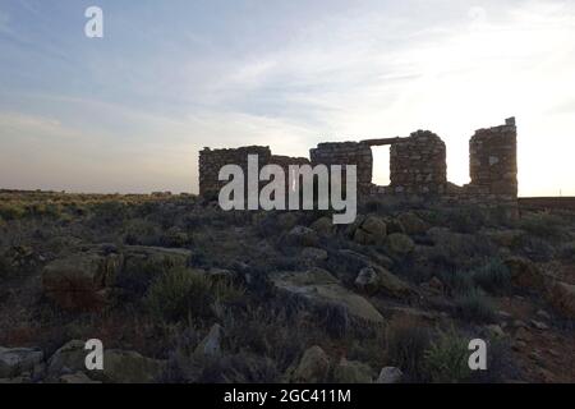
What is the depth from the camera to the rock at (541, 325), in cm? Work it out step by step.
Edges: (531, 322), (548, 327)
True size parallel to the image plane ≈ 23.0 cm
Apparent size = sqrt((548 - 531)^2 + (327 - 322)^2) = 18 px
Focal length ≈ 490 px
Distance = focal length * true size / apparent size = 490 * 23.0 / 18 = 626.1 cm
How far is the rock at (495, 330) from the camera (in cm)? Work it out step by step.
Edges: (486, 328), (503, 330)
True size parallel to the image plane ≈ 19.5 cm
Apparent size = sqrt((503 - 486)^2 + (330 - 328)^2) = 17 px
Distance = focal length * true size / apparent size = 490 * 19.5 / 17 = 562.1 cm
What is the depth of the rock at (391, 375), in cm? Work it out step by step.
Edges: (378, 375), (403, 375)
True size parallel to the image plane ≈ 20.7 cm
Apparent size = 403 - 378 = 25 px
Distance = focal length * true size / apparent size = 490 * 20.7 / 25 = 405.7 cm
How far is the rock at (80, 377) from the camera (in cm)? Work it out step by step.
Edges: (60, 381), (100, 381)
True size parallel to the image plane ≈ 31.5 cm
Apparent size = 100 - 60 = 40 px
Distance = focal length * true size / apparent size = 490 * 31.5 / 40 = 385.9 cm
